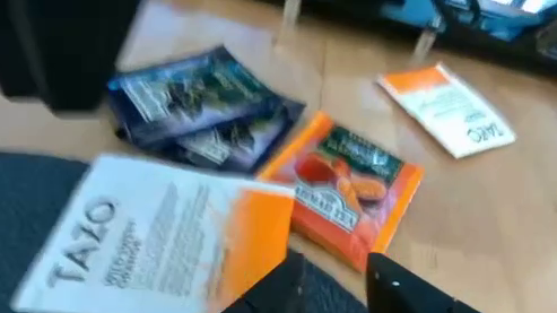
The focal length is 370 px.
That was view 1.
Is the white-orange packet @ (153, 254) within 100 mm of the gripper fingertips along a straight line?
yes
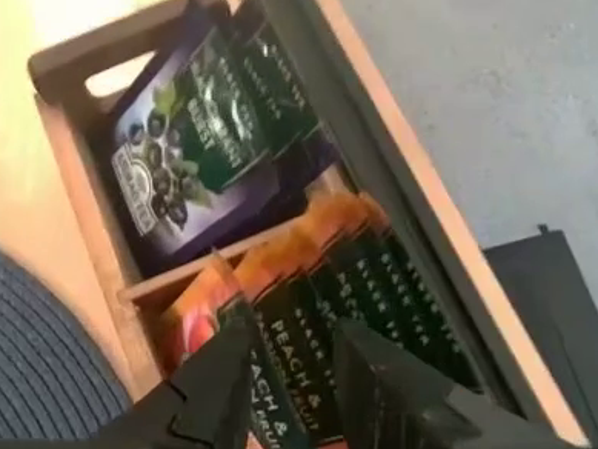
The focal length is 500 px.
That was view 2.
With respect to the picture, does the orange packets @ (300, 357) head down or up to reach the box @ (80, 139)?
up
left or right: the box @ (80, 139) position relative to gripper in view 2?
left
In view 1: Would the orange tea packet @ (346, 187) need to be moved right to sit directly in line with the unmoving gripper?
no
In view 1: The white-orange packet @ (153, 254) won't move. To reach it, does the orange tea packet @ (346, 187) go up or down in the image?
down
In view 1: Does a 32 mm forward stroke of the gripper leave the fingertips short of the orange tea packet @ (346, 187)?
yes
